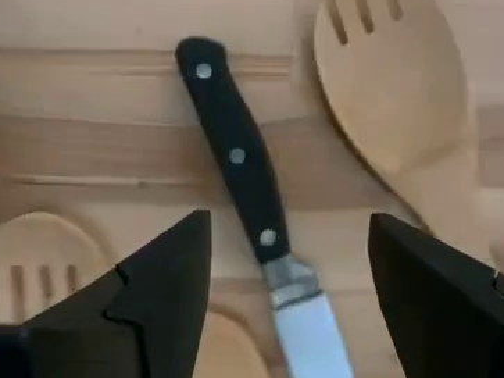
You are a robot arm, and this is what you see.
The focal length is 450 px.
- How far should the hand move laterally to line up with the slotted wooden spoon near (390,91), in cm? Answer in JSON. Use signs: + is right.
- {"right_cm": 5.5}
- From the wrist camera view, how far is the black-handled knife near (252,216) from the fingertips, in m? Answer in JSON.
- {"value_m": 0.093}
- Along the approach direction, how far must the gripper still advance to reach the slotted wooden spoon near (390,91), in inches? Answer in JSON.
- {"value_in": 4.3}
